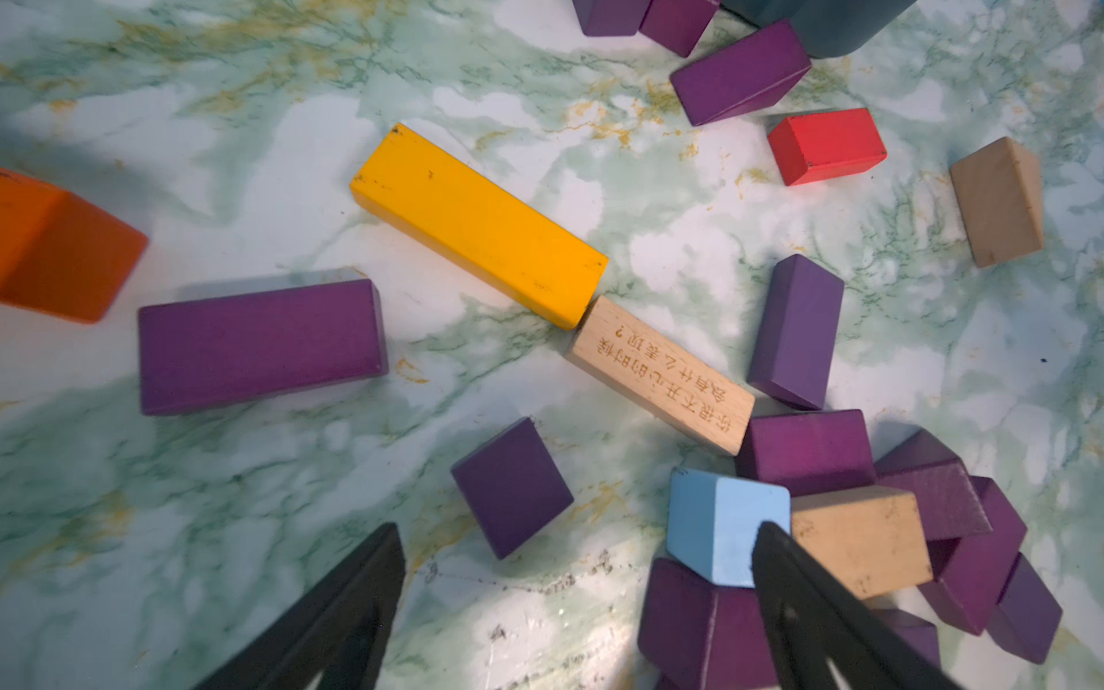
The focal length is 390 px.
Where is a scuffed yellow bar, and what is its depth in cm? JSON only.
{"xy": [479, 224], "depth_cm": 14.0}
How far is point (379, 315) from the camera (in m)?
0.131
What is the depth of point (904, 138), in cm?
24.4
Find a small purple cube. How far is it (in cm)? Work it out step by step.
Location: (510, 487)
Edges: (488, 441), (537, 532)
Apparent span = sqrt((537 - 488)^2 + (532 - 441)^2) = 103 px
True span ≈ 3.2 cm
Depth = focal length * true span / apparent span = 390 * 3.2 / 103 = 12.1 cm
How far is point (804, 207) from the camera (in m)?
0.208
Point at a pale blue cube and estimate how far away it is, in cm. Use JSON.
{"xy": [716, 525], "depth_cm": 12.5}
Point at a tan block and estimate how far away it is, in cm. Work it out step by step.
Location: (656, 373)
Edges: (580, 324), (746, 430)
Apparent span = sqrt((746 - 580)^2 + (430 - 324)^2) = 197 px
True span ≈ 7.6 cm
Depth = focal length * true span / apparent span = 390 * 7.6 / 197 = 15.0 cm
